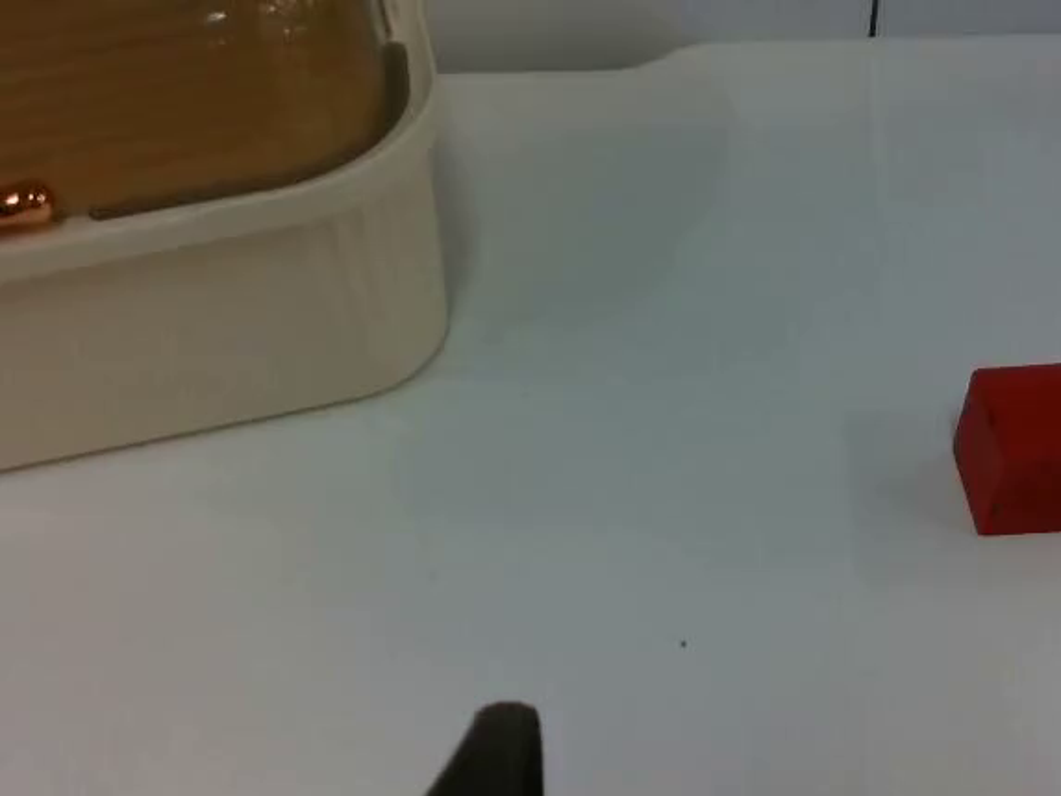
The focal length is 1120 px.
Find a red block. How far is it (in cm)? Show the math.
Pixel: (1041, 448)
Endpoints: (1035, 364), (1045, 532)
Span in pixels = √((1045 - 1035)² + (532 - 364)²) = 168 px
Real span ≈ 7.1 cm
Distance = focal length × real span / span in pixels = 1120 × 7.1 / 168 = 47.3 cm
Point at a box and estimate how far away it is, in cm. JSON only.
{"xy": [223, 326], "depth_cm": 49.5}
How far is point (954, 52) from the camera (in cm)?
73.5
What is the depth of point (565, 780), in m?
0.420
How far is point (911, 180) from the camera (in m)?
0.649
